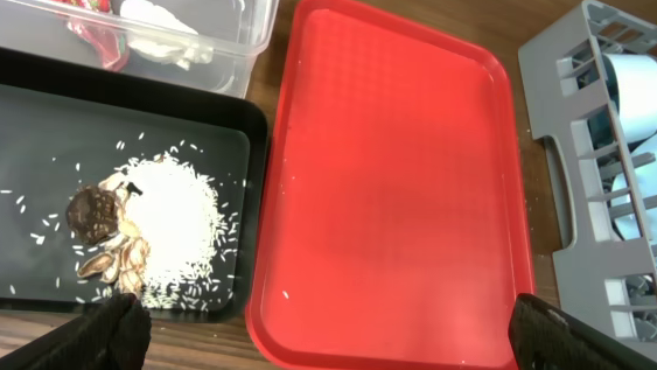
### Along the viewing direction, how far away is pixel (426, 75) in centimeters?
~47 cm

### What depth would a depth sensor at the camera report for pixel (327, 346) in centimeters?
~33 cm

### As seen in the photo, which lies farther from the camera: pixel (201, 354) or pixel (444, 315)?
pixel (444, 315)

